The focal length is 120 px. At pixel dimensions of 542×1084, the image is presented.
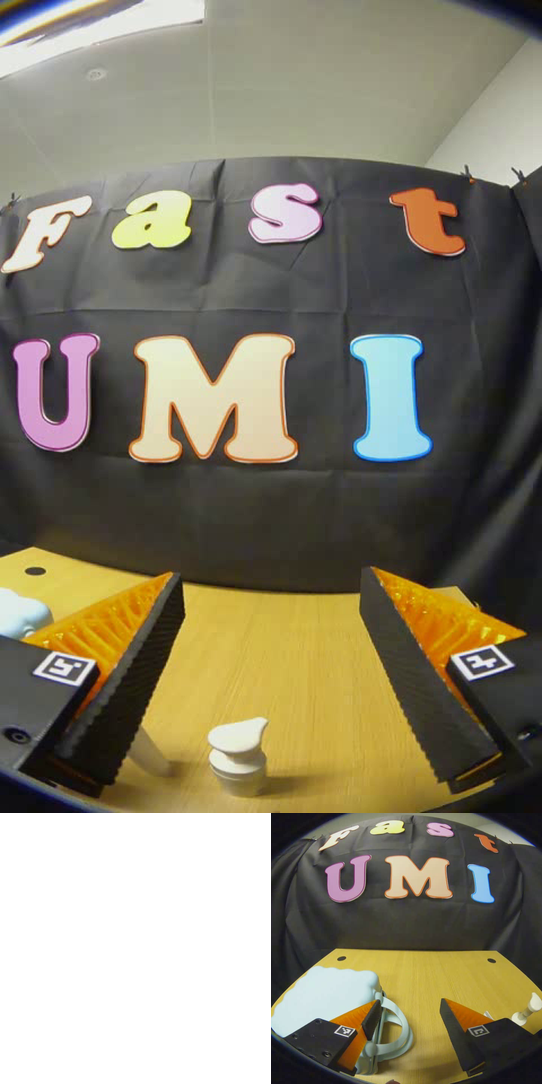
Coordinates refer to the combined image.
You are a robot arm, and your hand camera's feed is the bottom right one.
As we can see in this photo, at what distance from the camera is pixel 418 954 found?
644 mm

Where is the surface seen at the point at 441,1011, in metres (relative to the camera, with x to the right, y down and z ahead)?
(0.046, 0.095, 0.135)

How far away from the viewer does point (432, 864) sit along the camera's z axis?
1.561 feet

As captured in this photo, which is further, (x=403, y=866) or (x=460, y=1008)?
(x=403, y=866)

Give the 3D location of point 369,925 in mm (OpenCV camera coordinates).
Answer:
(-196, -140, 619)

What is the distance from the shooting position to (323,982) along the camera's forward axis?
0.662 feet

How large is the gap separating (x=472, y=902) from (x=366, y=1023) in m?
0.710

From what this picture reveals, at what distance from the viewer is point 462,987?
0.383 m

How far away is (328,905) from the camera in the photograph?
1.854 ft

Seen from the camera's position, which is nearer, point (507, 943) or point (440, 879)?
point (440, 879)

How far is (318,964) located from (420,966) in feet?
1.855

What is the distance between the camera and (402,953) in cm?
66.7

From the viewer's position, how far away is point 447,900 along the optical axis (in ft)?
1.801

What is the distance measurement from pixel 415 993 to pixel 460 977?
20.3cm

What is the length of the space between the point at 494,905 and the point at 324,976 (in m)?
0.868

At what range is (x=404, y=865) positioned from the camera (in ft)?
1.568

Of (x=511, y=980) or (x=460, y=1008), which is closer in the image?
(x=460, y=1008)
